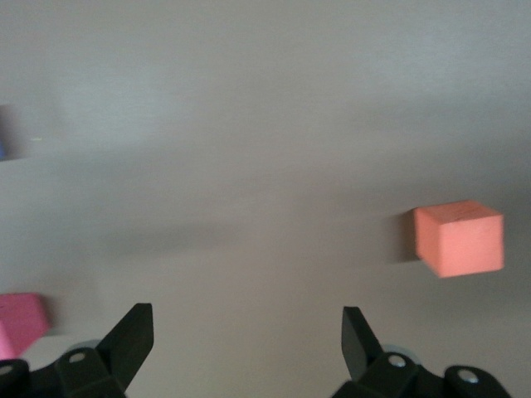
(1) Given the gripper's current pointing direction, how far ahead of the fingertips is the red-pink cube at (x=22, y=314)?
A. 4.2 inches
B. 9.1 inches
C. 19.5 inches
Solution: B
(2) How far would my fingertips travel in a straight line to get to the orange block at (x=460, y=234)?
A. 6.6 inches
B. 15.4 inches
C. 10.1 inches
Solution: C
(3) If I wanted my jaws lined up with the red-pink cube at (x=22, y=314), how far would I slide sideways?
A. right by 11.8 inches
B. left by 11.8 inches
Solution: B
